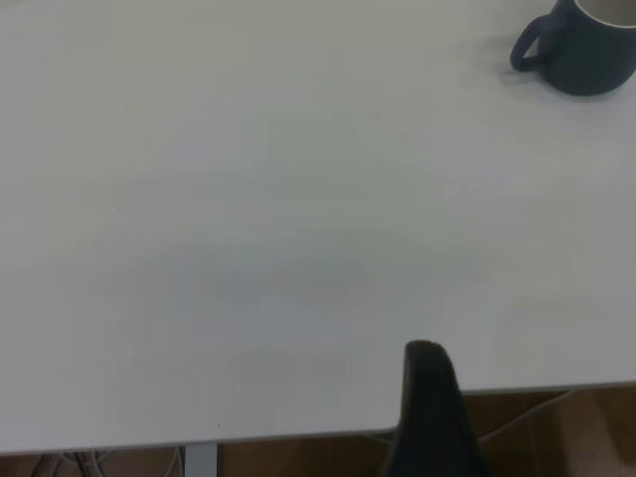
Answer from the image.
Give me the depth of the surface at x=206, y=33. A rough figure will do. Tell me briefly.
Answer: I'd estimate 0.61 m.
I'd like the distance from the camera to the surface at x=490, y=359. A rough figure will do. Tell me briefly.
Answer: About 0.47 m.
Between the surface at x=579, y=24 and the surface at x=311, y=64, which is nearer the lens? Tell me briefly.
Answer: Pretty sure it's the surface at x=579, y=24.
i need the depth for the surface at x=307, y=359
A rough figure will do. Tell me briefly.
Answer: 0.47 m.
